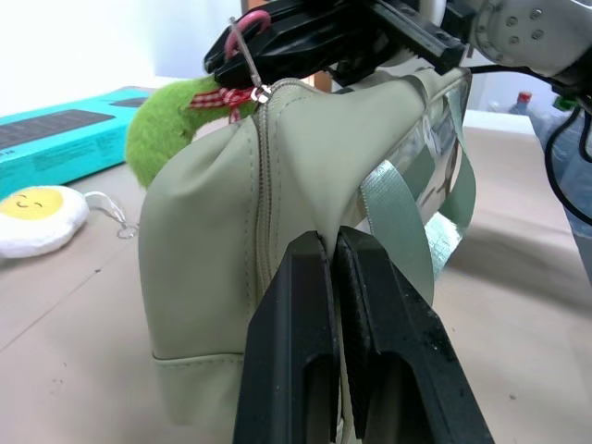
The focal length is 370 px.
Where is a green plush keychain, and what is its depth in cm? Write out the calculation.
Pixel: (165, 124)
Edges: (126, 157), (224, 88)
Apparent span = sqrt((224 - 126)^2 + (157 - 88)^2) = 120 px
Physical span ≈ 5.2 cm
Depth = focal length * physical span / apparent span = 370 * 5.2 / 120 = 16.0 cm
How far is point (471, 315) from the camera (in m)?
0.266
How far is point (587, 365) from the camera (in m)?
0.232
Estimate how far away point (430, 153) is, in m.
0.171
